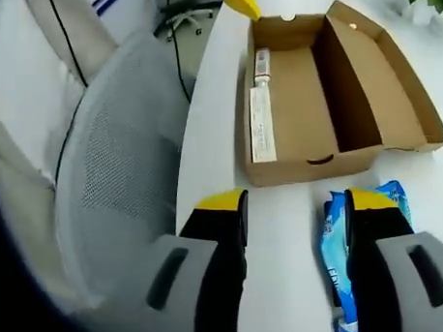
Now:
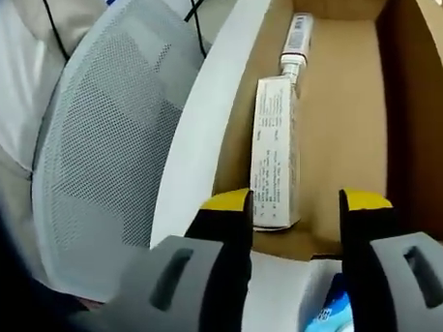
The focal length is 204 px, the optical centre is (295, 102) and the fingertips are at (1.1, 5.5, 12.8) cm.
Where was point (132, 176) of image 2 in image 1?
[145, 185]
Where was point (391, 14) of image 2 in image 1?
[321, 42]
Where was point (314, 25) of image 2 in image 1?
[271, 56]
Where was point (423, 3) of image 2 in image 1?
[341, 33]
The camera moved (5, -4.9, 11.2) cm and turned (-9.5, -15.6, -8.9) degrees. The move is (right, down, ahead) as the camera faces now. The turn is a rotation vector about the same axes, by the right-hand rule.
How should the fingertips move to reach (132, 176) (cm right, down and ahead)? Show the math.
In image 1: (145, 185)
Lens distortion: too large to triangulate
Estimated depth ≈ 19.1 cm
Right of the camera ≈ -21.6 cm
Down from the camera ≈ 9.9 cm
Offset = (right, down, depth) − fingertips = (-21.6, 9.9, 19.1) − (1.1, 5.5, 12.8) = (-22.7, 4.4, 6.3) cm
Between the fingers? no
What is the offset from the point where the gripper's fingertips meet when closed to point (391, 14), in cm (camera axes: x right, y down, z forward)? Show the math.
In image 1: (321, 42)
Lens distortion: too large to triangulate
Estimated depth ≈ 24.0 cm
Right of the camera ≈ 13.2 cm
Down from the camera ≈ -12.1 cm
Offset = (right, down, depth) − fingertips = (13.2, -12.1, 24.0) − (1.1, 5.5, 12.8) = (12.1, -17.6, 11.2) cm
Between the fingers? no
